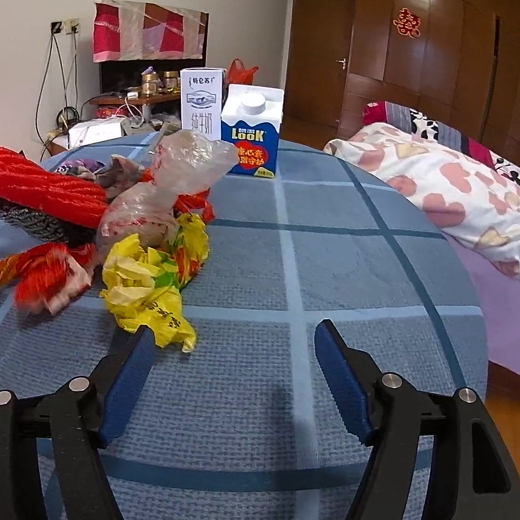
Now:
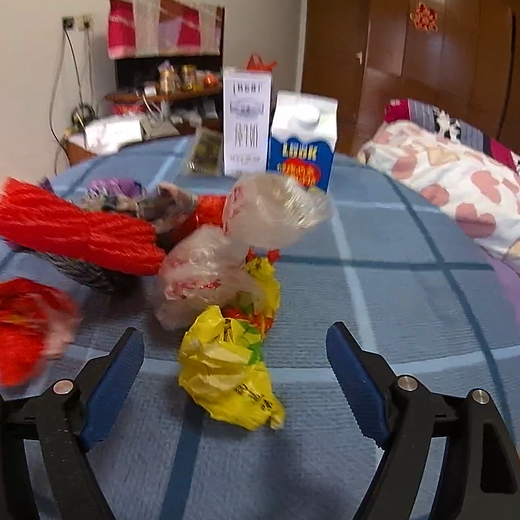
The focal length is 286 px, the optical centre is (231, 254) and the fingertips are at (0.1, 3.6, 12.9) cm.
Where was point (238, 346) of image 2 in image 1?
[151, 265]
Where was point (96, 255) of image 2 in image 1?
[52, 205]
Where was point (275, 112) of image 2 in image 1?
[226, 101]
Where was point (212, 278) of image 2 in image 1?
[138, 216]
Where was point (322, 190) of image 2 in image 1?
[269, 169]
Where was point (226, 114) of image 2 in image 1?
[183, 105]
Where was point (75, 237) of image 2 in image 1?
[37, 187]
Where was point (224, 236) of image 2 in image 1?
[153, 187]
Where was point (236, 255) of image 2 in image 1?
[163, 204]
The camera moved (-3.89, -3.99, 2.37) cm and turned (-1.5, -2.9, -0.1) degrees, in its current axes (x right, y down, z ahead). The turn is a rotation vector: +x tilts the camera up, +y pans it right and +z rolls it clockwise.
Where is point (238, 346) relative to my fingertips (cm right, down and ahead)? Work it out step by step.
Same point in image 1: (151, 265)
Lens distortion: small
Without the rotation = (151, 265) rotated by (1.5, 2.9, 0.1) degrees = (166, 257)
Shift in y = 257 - 346 = -89 px
Pixels from centre = 257 - 254 = 3 px
Depth = (focal length × move down - pixels from centre × move ahead) / shift = (286 × (-3.99) - 3 × 2.37) / (-89) = (-1141.14 - 7.11) / (-89) = -1148.25 / (-89) = 12.9 cm
Right of the camera ≈ 0.3 cm
Down from the camera ≈ 4.3 cm
From the fingertips = (right, down, depth) - fingertips = (0.3, 4.3, 12.9) - (0.1, 3.6, 12.9) = (0.2, 0.7, 0.0) cm
Between the fingers? yes
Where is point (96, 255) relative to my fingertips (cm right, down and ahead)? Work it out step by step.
Same point in image 1: (52, 205)
Lens distortion: too large to triangulate
Depth ≈ 14.9 cm
Right of the camera ≈ -7.7 cm
Down from the camera ≈ 0.1 cm
From the fingertips = (right, down, depth) - fingertips = (-7.7, 0.1, 14.9) - (0.1, 3.6, 12.9) = (-7.8, -3.5, 2.0) cm
Between the fingers? no
